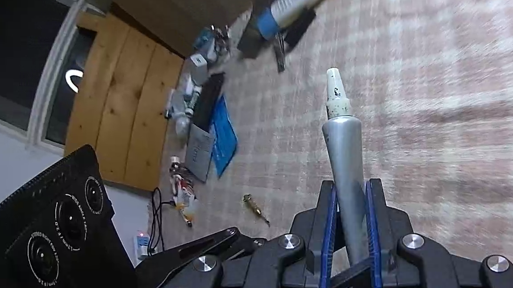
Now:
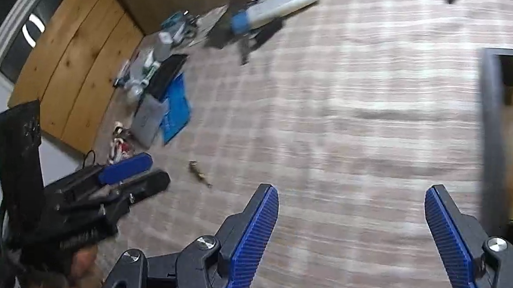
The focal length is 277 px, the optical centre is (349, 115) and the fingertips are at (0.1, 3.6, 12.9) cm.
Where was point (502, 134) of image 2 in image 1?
out of view
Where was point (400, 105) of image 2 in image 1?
[479, 98]
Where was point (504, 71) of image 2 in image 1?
out of view
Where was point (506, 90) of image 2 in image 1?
out of view
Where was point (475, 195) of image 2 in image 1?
out of view
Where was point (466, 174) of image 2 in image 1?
out of view
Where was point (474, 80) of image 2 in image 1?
out of view
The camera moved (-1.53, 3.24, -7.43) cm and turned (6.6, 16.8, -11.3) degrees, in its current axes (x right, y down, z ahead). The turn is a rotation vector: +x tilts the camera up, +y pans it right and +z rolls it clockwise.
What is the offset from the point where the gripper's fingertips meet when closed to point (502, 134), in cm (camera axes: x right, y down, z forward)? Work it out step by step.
Match in image 1: out of view, so can't triangulate
Depth by eye ≈ 18.5 cm
Right of the camera ≈ 11.6 cm
Down from the camera ≈ 1.4 cm
Offset = (right, down, depth) - fingertips = (11.6, 1.4, 18.5) - (0.1, 3.6, 12.9) = (11.5, -2.2, 5.6) cm
Between the fingers? no
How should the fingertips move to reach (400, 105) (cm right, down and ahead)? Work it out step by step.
Match in image 1: (479, 98)
Lens distortion: significant, but it mostly cancels in the depth
Corrected for the turn = (479, 98) rotated by (-6.6, -16.8, 11.3) degrees = (388, 146)
Disparity in y = 146 - 105 = 41 px
Pixels from centre = 146 - 115 = 31 px
Depth = (focal length * move down - pixels from centre * move ahead) / disparity = (277 * 3.24 - 31 * (-7.43)) / 41 = (897.48 - (-230.33)) / 41 = 1127.81 / 41 = 27.5 cm
Right of the camera = (x - centre x) * depth / focal length = (400 - 349) * 27.5 / 277 = 5.1 cm
Down from the camera = (y - centre y) * depth / focal length = (105 - 115) * 27.5 / 277 = -1.0 cm
Offset = (right, down, depth) - fingertips = (5.1, -1.0, 27.5) - (0.1, 3.6, 12.9) = (5.0, -4.6, 14.6) cm
Between the fingers? no
